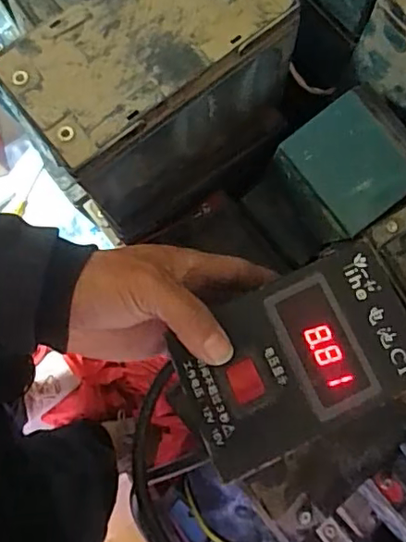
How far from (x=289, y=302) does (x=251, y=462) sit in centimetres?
9.4

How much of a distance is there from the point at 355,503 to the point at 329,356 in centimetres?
35.0

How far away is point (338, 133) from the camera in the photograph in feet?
1.440

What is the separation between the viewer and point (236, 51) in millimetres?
402

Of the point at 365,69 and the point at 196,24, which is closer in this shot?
the point at 196,24

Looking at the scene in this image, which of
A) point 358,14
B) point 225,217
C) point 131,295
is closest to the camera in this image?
point 131,295

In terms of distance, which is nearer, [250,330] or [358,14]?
[250,330]

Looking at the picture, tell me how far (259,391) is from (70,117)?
23.2 centimetres

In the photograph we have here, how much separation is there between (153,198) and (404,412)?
29.5 cm

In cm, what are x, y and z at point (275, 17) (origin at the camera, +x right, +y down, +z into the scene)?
(5.6, -19.8, 39.8)

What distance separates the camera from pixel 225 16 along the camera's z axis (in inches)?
15.77

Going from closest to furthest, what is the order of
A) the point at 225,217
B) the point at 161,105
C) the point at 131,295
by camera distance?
the point at 131,295, the point at 161,105, the point at 225,217

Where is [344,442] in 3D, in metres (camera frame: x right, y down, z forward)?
(0.113, 0.131, 0.455)

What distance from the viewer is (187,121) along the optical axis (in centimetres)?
45.1

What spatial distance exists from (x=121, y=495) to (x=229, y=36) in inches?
32.16

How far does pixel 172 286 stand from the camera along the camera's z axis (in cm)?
33.2

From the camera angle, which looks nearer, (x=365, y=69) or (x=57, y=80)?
(x=57, y=80)

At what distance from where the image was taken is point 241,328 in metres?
0.353

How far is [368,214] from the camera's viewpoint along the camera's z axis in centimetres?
44.5

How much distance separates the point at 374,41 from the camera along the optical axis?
1.398 ft

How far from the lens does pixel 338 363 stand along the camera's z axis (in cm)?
34.1

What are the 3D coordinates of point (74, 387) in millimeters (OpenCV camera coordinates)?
(-285, 249, 1317)

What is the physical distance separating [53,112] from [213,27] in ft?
0.451
